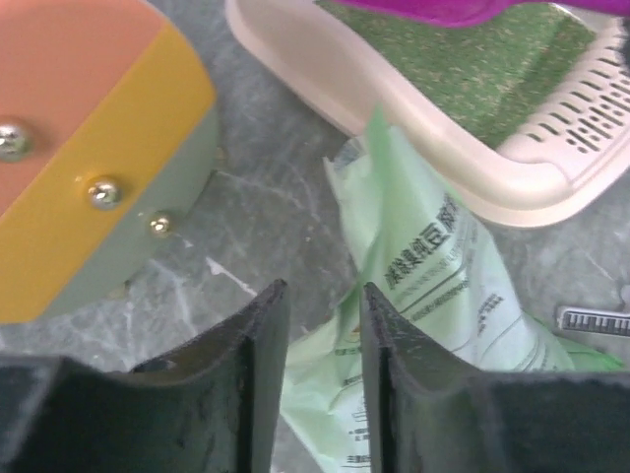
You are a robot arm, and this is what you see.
Is the spot at (206, 385) nearer to the point the photo was taken from than the spot at (422, 255)? Answer yes or no.
yes
So how much further back is the spot at (320, 198) than the spot at (477, 444), then?
37.8 cm
Depth to the spot at (247, 290), please.
39.9 cm
